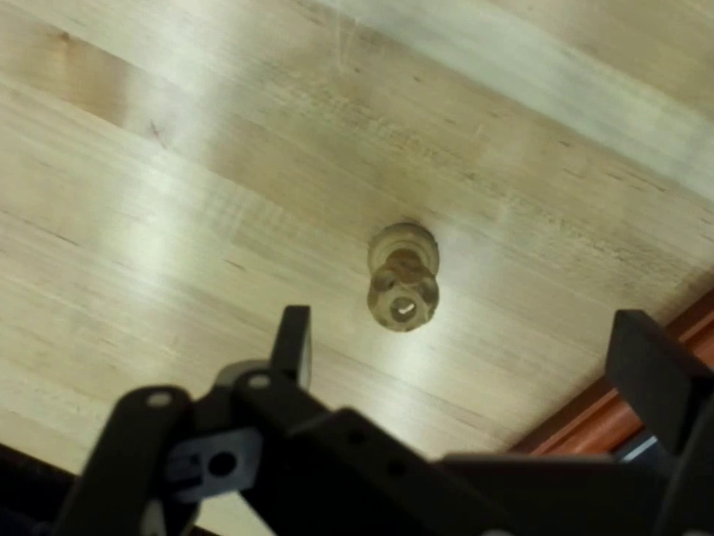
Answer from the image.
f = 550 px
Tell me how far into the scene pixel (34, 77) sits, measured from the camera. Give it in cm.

22.9 cm

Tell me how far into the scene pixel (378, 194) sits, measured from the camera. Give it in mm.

231 mm

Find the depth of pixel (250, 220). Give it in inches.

9.5 in

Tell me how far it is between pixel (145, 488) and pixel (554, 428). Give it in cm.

20.6 cm

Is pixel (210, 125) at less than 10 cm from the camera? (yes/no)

no

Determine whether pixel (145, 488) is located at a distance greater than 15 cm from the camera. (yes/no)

no

